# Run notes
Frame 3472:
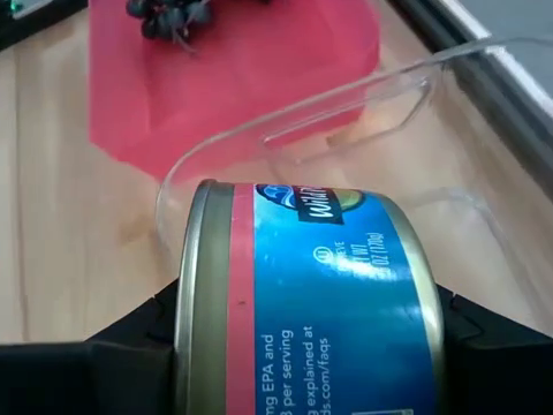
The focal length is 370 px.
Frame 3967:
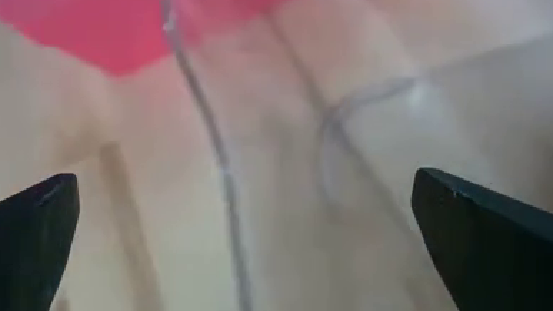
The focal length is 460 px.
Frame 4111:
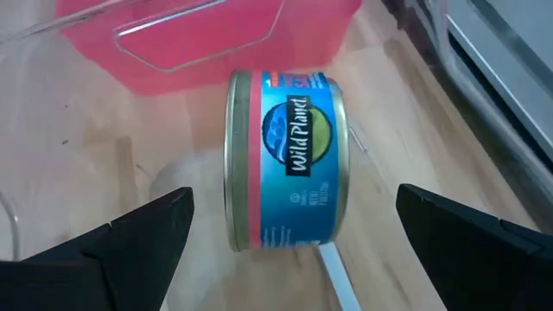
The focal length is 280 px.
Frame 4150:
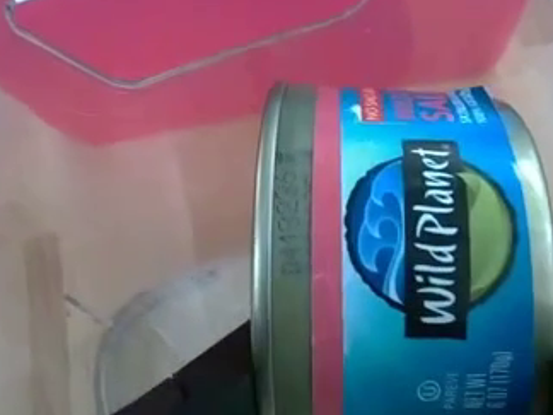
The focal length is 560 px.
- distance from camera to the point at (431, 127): 0.088 m
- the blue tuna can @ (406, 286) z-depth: 0.077 m
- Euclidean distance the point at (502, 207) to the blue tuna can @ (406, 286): 0.019 m
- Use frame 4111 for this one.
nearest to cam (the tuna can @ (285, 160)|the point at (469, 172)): the tuna can @ (285, 160)
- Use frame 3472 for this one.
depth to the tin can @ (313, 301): 0.057 m
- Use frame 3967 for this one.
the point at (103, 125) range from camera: 0.222 m
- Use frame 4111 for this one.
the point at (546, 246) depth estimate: 0.062 m
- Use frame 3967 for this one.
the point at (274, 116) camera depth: 0.198 m
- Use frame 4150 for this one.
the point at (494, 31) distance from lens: 0.173 m
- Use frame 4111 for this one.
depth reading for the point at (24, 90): 0.227 m
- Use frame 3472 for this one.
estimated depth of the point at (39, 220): 0.297 m
